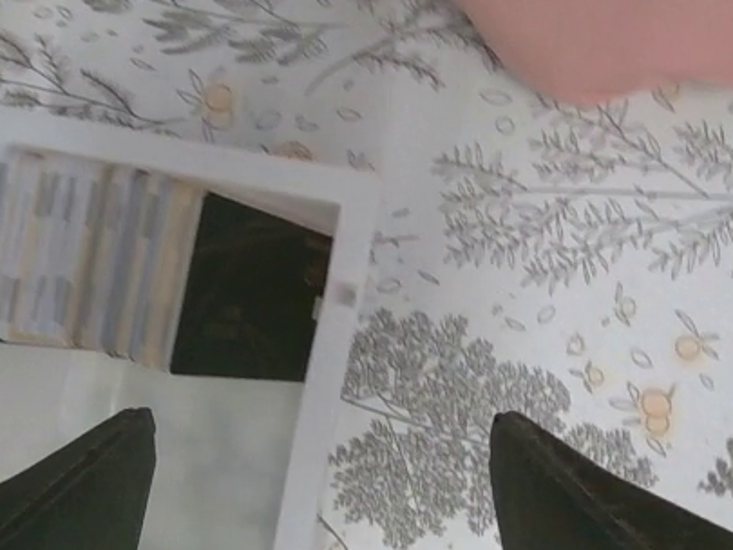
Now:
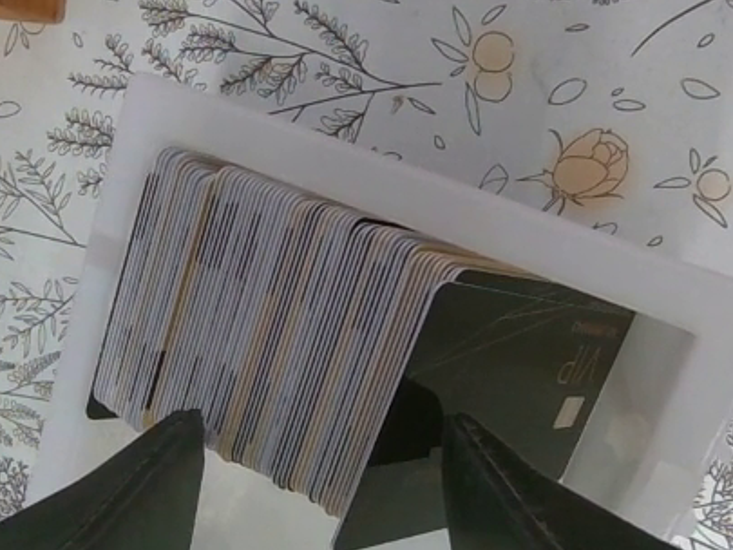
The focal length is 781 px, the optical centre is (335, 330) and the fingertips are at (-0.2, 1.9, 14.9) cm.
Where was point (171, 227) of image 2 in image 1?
[17, 196]
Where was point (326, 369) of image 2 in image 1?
[130, 267]
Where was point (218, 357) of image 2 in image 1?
[56, 272]
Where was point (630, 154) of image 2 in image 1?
[312, 157]
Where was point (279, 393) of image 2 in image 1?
[101, 289]
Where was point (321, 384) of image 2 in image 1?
[127, 277]
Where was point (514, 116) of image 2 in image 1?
[236, 138]
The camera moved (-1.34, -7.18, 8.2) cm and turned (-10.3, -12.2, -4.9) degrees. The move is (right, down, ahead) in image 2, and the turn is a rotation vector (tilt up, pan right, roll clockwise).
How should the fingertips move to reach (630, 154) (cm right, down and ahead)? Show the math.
Same point in image 1: (312, 157)
Lens distortion: small
Without the rotation = (312, 157) rotated by (10.3, 12.2, 4.9) degrees = (506, 2)
Shift in y = 2 - 154 = -152 px
Pixels from centre = 2 - 330 = -328 px
Depth = (focal length * move down - pixels from centre * move ahead) / shift = (781 * (-7.18) - (-328) * 8.2) / (-152) = (-5607.58 - (-2689.6)) / (-152) = -2917.98 / (-152) = 19.2 cm
Right of the camera = (x - centre x) * depth / focal length = (630 - 335) * 19.2 / 781 = 7.3 cm
Down from the camera = (y - centre y) * depth / focal length = (154 - 330) * 19.2 / 781 = -4.3 cm
Offset = (right, down, depth) - fingertips = (7.3, -4.3, 19.2) - (-0.2, 1.9, 14.9) = (7.5, -6.2, 4.3) cm
Between the fingers? no
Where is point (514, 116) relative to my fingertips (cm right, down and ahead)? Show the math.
Same point in image 1: (236, 138)
Lens distortion: small
Without the rotation = (236, 138) rotated by (10.3, 12.2, 4.9) degrees = (426, -20)
Shift in y = -20 - 116 = -136 px
Pixels from centre = -20 - 330 = -350 px
Depth = (focal length * move down - pixels from centre * move ahead) / shift = (781 * (-7.18) - (-350) * 8.2) / (-136) = (-5607.58 - (-2870)) / (-136) = -2737.58 / (-136) = 20.1 cm
Right of the camera = (x - centre x) * depth / focal length = (514 - 335) * 20.1 / 781 = 4.6 cm
Down from the camera = (y - centre y) * depth / focal length = (116 - 330) * 20.1 / 781 = -5.5 cm
Offset = (right, down, depth) - fingertips = (4.6, -5.5, 20.1) - (-0.2, 1.9, 14.9) = (4.8, -7.4, 5.2) cm
Between the fingers? no
